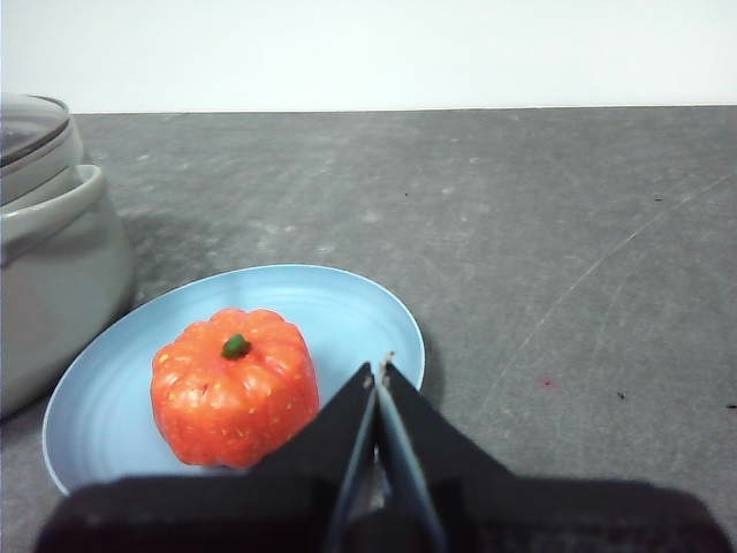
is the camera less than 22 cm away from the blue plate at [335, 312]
Nope.
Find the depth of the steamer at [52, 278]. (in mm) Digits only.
280
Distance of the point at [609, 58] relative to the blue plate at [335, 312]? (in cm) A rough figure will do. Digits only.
54
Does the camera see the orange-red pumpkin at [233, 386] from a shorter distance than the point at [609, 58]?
Yep.
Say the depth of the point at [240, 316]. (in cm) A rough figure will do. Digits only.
27
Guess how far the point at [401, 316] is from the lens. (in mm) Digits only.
316
